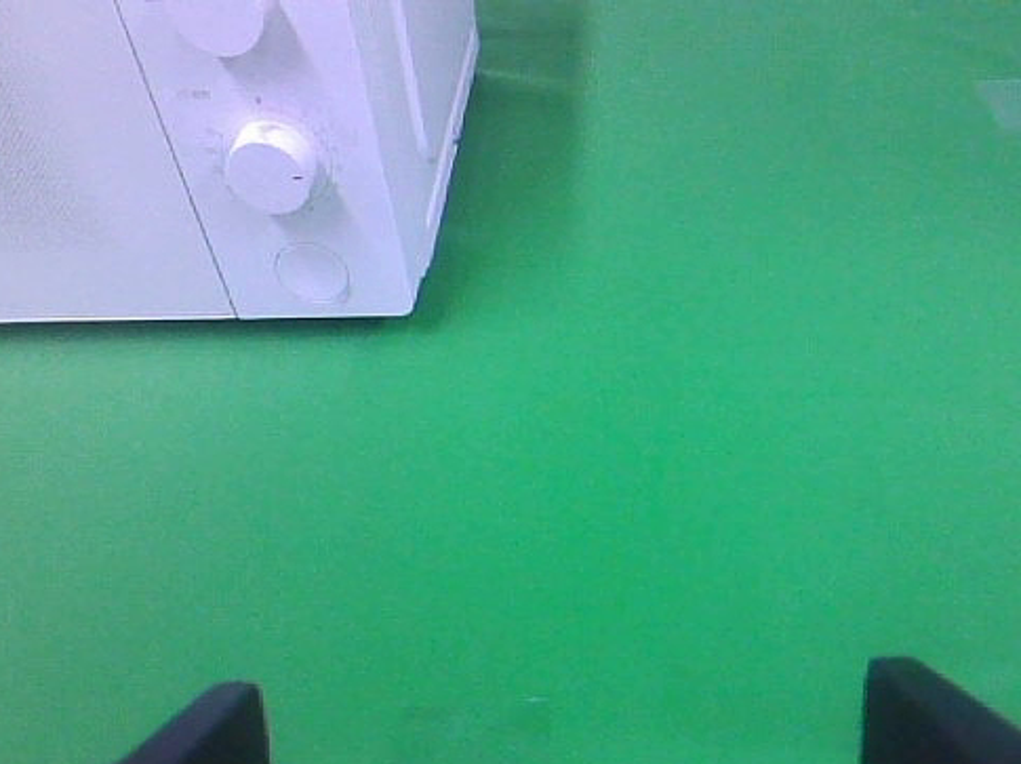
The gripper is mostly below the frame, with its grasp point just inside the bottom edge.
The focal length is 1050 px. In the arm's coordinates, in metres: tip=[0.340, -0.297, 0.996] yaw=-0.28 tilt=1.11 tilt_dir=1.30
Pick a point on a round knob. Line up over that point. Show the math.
Round knob: at (270, 158)
Where the gripper would land: below the picture
Offset right in the picture ≈ -0.114 m
Offset up in the picture ≈ 0.342 m
Picture right, in the arm's axes = (cos(yaw), sin(yaw)) = (cos(-0.28), sin(-0.28)) = (0.961, -0.276)
Picture up, in the arm's axes = (-sin(yaw), cos(yaw)) = (0.276, 0.961)
Move = offset right * picture right + offset up * picture up = -0.114 * (0.961, -0.276) + 0.342 * (0.276, 0.961) = (-0.015, 0.360) m
Target = tip + move = (0.340, -0.297) + (-0.015, 0.360) = (0.325, 0.063) m
Distance to move = sqrt((-0.015)^2 + 0.360^2) = 0.360 m
Already lined up (within 0.02 m)? 0.360 >= 0.02, so no
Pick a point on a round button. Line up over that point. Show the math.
Round button: at (308, 268)
Where the gripper would land: below the picture
Offset right in the picture ≈ -0.112 m
Offset up in the picture ≈ 0.357 m
Picture right, in the arm's axes = (cos(yaw), sin(yaw)) = (cos(-0.28), sin(-0.28)) = (0.961, -0.276)
Picture up, in the arm's axes = (-sin(yaw), cos(yaw)) = (0.276, 0.961)
Move = offset right * picture right + offset up * picture up = -0.112 * (0.961, -0.276) + 0.357 * (0.276, 0.961) = (-0.009, 0.374) m
Target = tip + move = (0.340, -0.297) + (-0.009, 0.374) = (0.331, 0.077) m
Distance to move = sqrt((-0.009)^2 + 0.374^2) = 0.374 m
Already lined up (within 0.02 m)? 0.374 >= 0.02, so no
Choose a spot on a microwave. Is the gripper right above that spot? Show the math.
Microwave: at (93, 158)
Where the gripper would land: below the picture
Offset right in the picture ≈ -0.198 m
Offset up in the picture ≈ 0.363 m
Picture right, in the arm's axes = (cos(yaw), sin(yaw)) = (cos(-0.28), sin(-0.28)) = (0.961, -0.276)
Picture up, in the arm's axes = (-sin(yaw), cos(yaw)) = (0.276, 0.961)
Move = offset right * picture right + offset up * picture up = -0.198 * (0.961, -0.276) + 0.363 * (0.276, 0.961) = (-0.090, 0.403) m
Target = tip + move = (0.340, -0.297) + (-0.090, 0.403) = (0.250, 0.106) m
Distance to move = sqrt((-0.090)^2 + 0.403^2) = 0.413 m
Lined up (within 0.02 m)? 0.413 >= 0.02, so no
